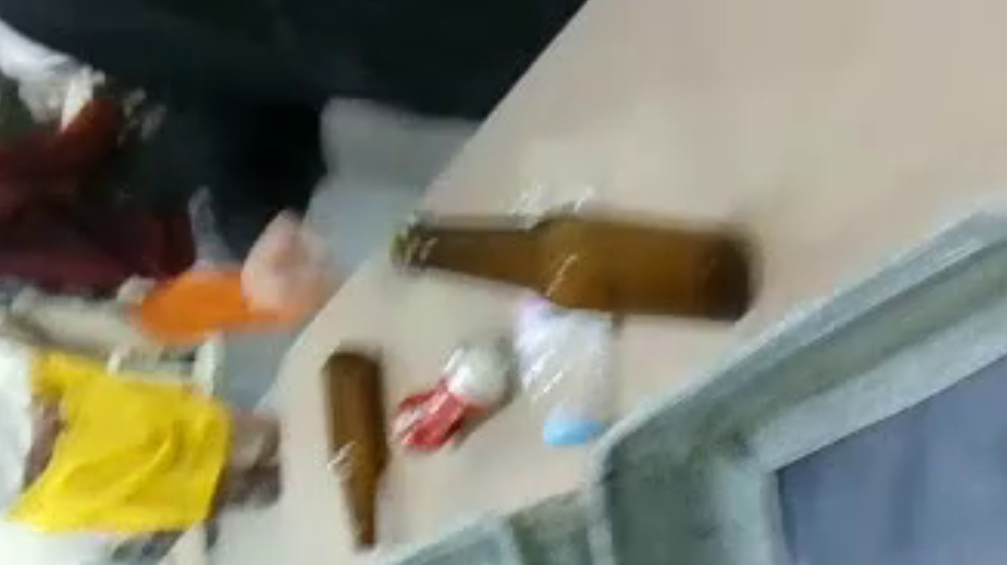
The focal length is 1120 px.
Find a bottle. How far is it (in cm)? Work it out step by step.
Location: (628, 267)
Endpoints: (569, 306), (578, 214)
Apparent size = √((578 - 569)² + (306 - 214)²) = 92 px
Actual size ≈ 4.5 cm
Distance from the camera = focal length × actual size / apparent size = 1120 × 4.5 / 92 = 54.8 cm
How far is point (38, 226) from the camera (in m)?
2.15
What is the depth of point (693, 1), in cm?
63.6
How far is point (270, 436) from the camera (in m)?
2.84
